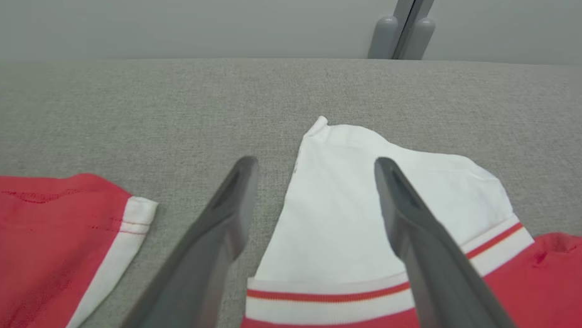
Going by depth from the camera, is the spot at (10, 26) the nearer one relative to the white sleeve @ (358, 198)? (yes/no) No.
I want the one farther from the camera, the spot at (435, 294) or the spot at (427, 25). spot at (427, 25)
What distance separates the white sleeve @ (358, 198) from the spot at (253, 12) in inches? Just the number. 17.0
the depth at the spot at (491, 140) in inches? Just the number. 8.8
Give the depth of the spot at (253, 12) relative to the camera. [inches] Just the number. 20.1
